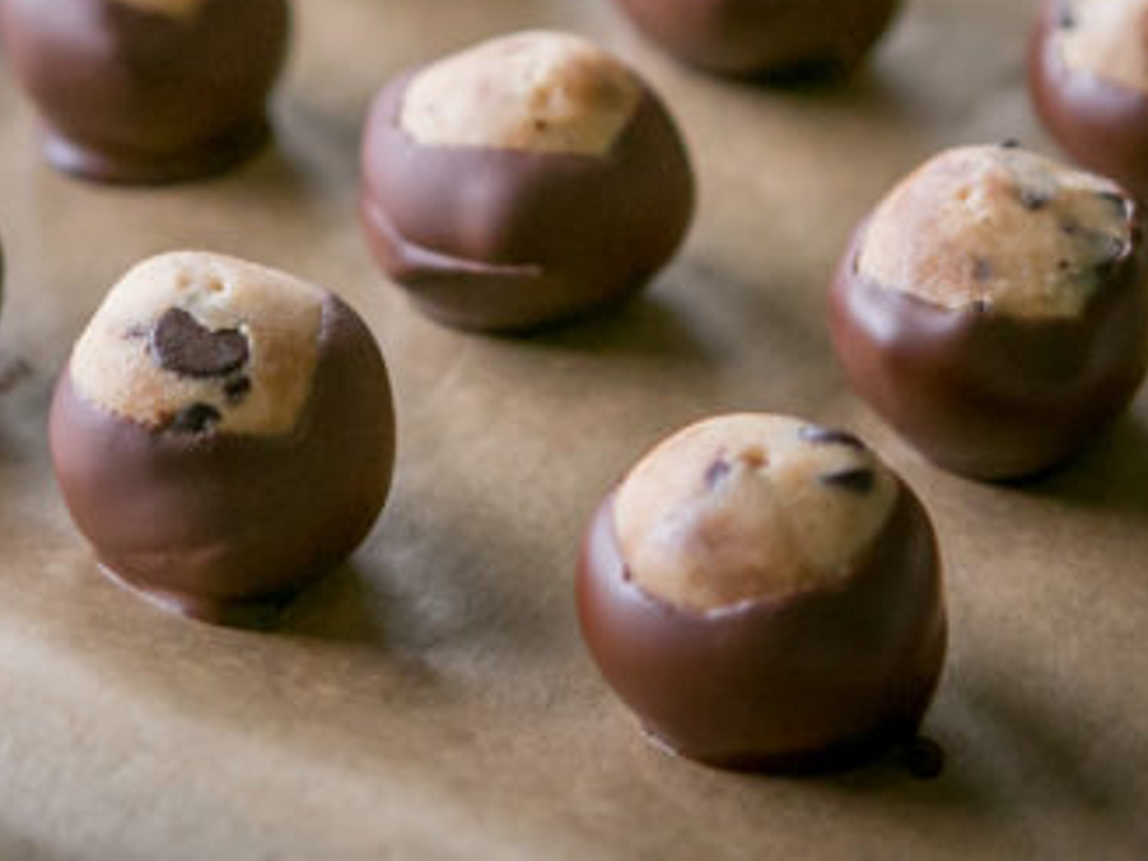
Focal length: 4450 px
Let's figure out how wide the chocolate-dipped dough ball located at [764, 596] is.
=> 3.1 cm
Actual length of the pale cookie dough top located at [750, 509], please.
=> 2.5 cm
How far off is the chocolate-dipped dough ball located at [764, 596] from whoever took this picture?
=> 38.0 cm
Distance from the pale cookie dough top located at [750, 509] to the chocolate-dipped dough ball located at [764, 596]?
=> 0.8 cm
